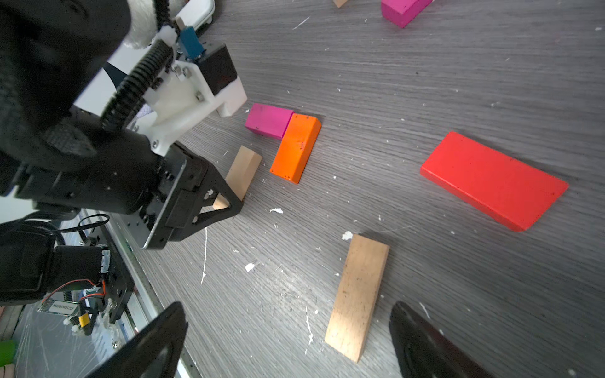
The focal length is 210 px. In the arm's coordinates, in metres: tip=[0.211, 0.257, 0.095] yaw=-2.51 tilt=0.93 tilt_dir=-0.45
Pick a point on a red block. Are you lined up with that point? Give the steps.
Red block: at (509, 189)
Going straight down, the gripper lands at: (343, 295)
Offset right in the image ≈ 0.099 m
Offset up in the image ≈ 0.058 m
Image right, in the arm's axes = (cos(yaw), sin(yaw)) = (cos(-2.51), sin(-2.51)) = (-0.807, -0.590)
Image up, in the arm's axes = (-sin(yaw), cos(yaw)) = (0.590, -0.807)
Move = offset right · image right + offset up · image up = 0.099 · (-0.807, -0.590) + 0.058 · (0.590, -0.807) = (-0.046, -0.105) m
New position = tip + move = (0.211, 0.257) + (-0.046, -0.105) = (0.165, 0.152) m
Length of the move = √((-0.046)² + (-0.105)²) = 0.115 m
Lined up (within 0.02 m)? 0.115 ≥ 0.02, so no
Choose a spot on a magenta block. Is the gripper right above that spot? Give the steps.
Magenta block: at (267, 121)
Going straight down, the gripper lands at: (343, 295)
Offset right in the image ≈ -0.070 m
Offset up in the image ≈ 0.155 m
Image right, in the arm's axes = (cos(yaw), sin(yaw)) = (cos(-2.51), sin(-2.51)) = (-0.807, -0.590)
Image up, in the arm's axes = (-sin(yaw), cos(yaw)) = (0.590, -0.807)
Move = offset right · image right + offset up · image up = -0.070 · (-0.807, -0.590) + 0.155 · (0.590, -0.807) = (0.148, -0.084) m
New position = tip + move = (0.211, 0.257) + (0.148, -0.084) = (0.359, 0.173) m
Length of the move = √(0.148² + (-0.084)²) = 0.170 m
Lined up (within 0.02 m)? 0.170 ≥ 0.02, so no
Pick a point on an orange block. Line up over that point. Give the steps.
Orange block: at (303, 129)
Going straight down, the gripper lands at: (343, 295)
Offset right in the image ≈ -0.028 m
Offset up in the image ≈ 0.133 m
Image right, in the arm's axes = (cos(yaw), sin(yaw)) = (cos(-2.51), sin(-2.51)) = (-0.807, -0.590)
Image up, in the arm's axes = (-sin(yaw), cos(yaw)) = (0.590, -0.807)
Move = offset right · image right + offset up · image up = -0.028 · (-0.807, -0.590) + 0.133 · (0.590, -0.807) = (0.101, -0.091) m
New position = tip + move = (0.211, 0.257) + (0.101, -0.091) = (0.312, 0.166) m
Length of the move = √(0.101² + (-0.091)²) = 0.136 m
Already lined up (within 0.02 m)? 0.136 ≥ 0.02, so no
